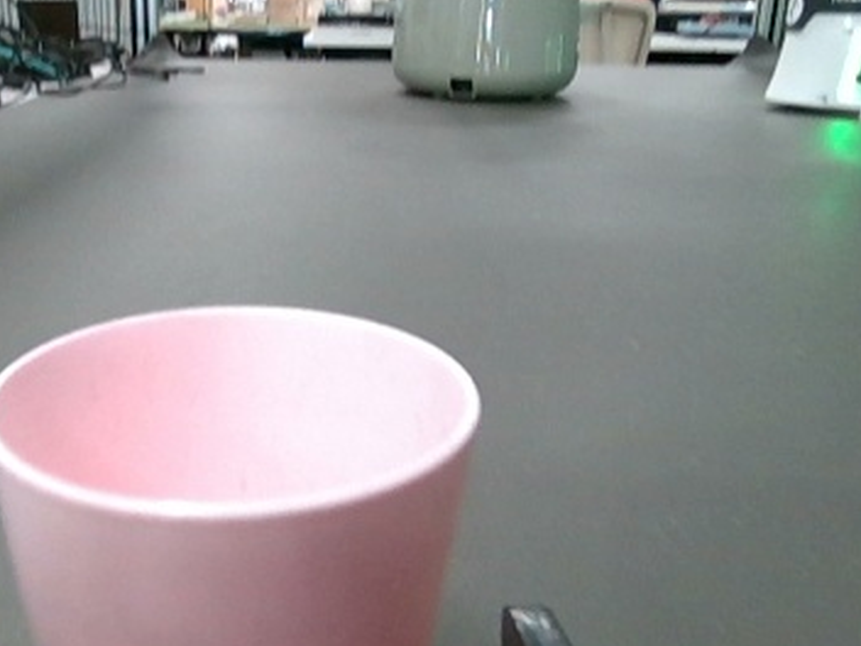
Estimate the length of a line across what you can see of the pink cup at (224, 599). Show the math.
True size ≈ 5.8 cm
Edges: (23, 599), (439, 599)
Apparent size = 439 − 23 = 416 px
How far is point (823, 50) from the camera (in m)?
1.09
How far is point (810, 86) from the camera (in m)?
1.11
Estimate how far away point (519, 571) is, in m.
0.24
